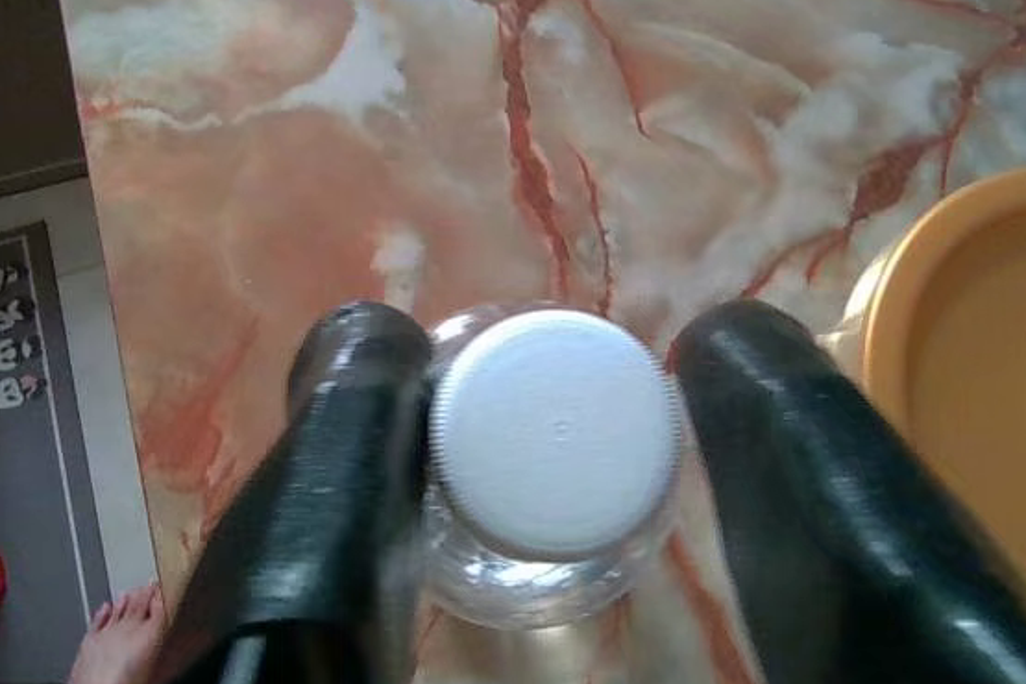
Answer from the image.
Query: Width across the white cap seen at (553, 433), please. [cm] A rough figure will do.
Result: 3 centimetres
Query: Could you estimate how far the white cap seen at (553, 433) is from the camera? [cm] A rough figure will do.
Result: 9 centimetres
